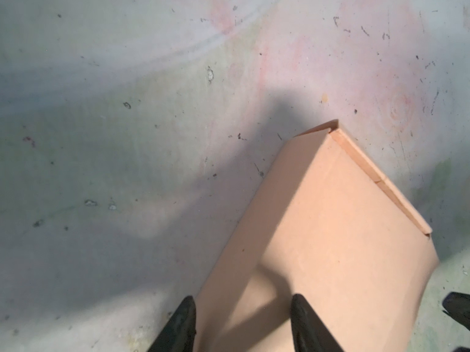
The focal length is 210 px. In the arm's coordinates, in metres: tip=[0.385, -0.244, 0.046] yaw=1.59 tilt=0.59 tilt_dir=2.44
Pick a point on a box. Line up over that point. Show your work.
Box: at (330, 239)
Going straight down, the gripper lands at: (240, 305)
Gap right in the image: about 0.046 m
Gap up in the image: about 0.024 m
Image right, in the arm's axes = (cos(yaw), sin(yaw)) = (cos(1.59), sin(1.59)) = (-0.019, 1.000)
Image up, in the arm's axes = (-sin(yaw), cos(yaw)) = (-1.000, -0.019)
Move = gap right * image right + gap up * image up = 0.046 * (-0.019, 1.000) + 0.024 * (-1.000, -0.019) = (-0.025, 0.046) m
Target = tip + move = (0.385, -0.244) + (-0.025, 0.046) = (0.360, -0.198) m
Distance to move = sqrt((-0.025)^2 + 0.046^2) = 0.052 m
Lined up before the move (within 0.02 m)? 0.052 >= 0.02, so no
